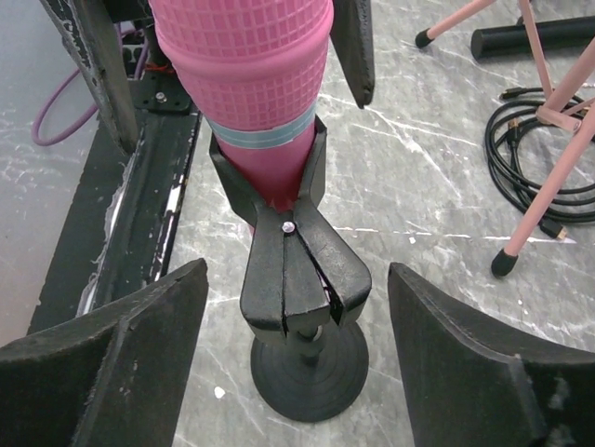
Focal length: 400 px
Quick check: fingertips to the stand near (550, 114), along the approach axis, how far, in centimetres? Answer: about 26 cm
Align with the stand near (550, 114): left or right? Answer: right
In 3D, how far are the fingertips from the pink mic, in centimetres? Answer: about 8 cm
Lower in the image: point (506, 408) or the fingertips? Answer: point (506, 408)
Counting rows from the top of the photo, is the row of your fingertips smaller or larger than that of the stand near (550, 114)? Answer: larger
